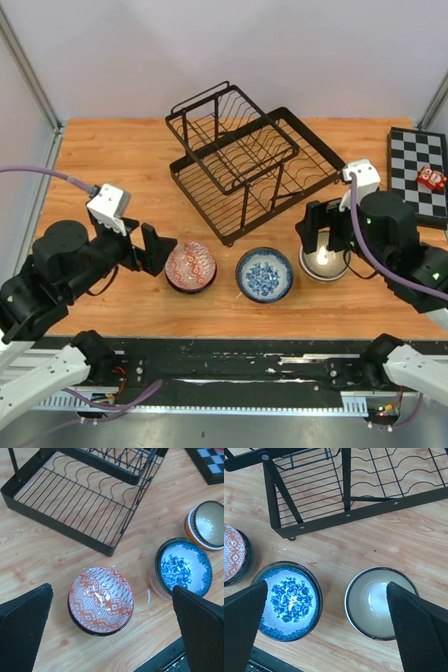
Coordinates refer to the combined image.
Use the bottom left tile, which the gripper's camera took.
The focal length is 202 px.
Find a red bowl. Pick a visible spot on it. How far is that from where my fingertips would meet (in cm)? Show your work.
Where the fingertips would meet: pixel (111, 587), depth ≈ 14.9 cm
Red bowl: pixel (101, 599), depth ≈ 40.1 cm
Forward = object depth − fingertip depth = 40.1 − 14.9 = 25.2 cm
Right of the fingertips ≈ -2.2 cm
Down from the fingertips ≈ 5.6 cm
Total distance = √(forward² + right² + down²) = √(25.2² + (-2.2)² + 5.6²) = 25.9 cm
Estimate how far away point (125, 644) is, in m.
0.414
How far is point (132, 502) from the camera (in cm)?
57.2
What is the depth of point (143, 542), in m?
0.523
